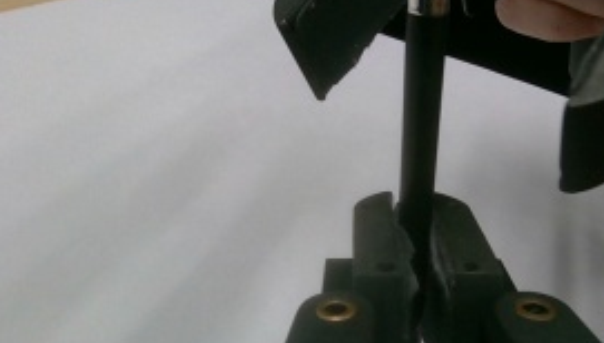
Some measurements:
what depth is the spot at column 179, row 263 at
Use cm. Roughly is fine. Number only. 23
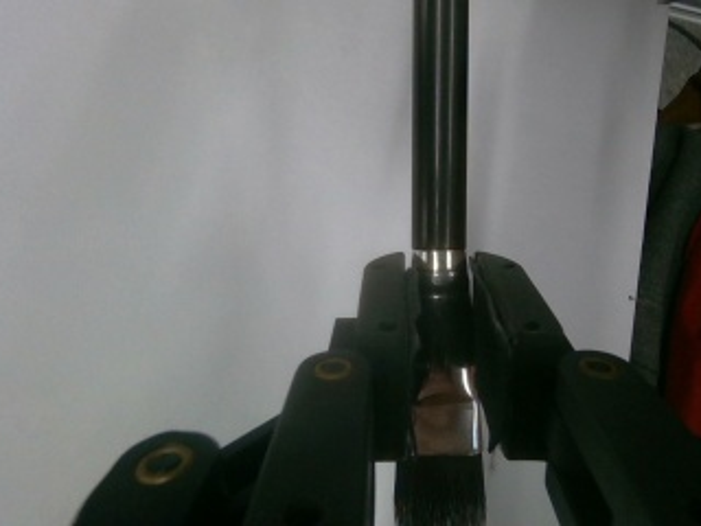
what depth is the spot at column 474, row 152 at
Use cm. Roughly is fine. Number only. 21
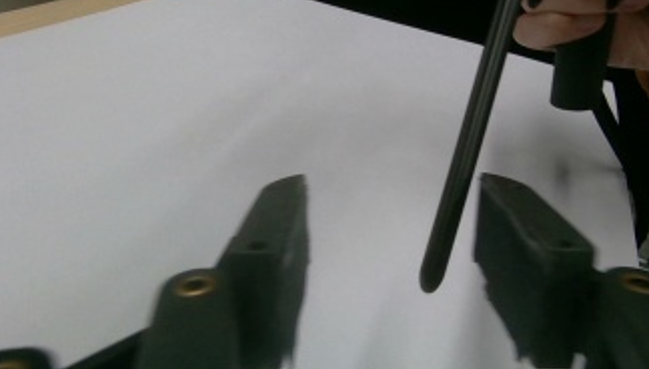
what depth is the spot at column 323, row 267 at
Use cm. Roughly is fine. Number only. 22
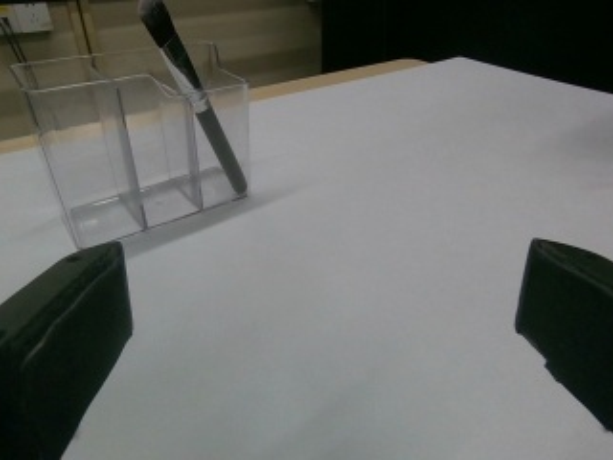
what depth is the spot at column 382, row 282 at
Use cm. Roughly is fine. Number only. 25
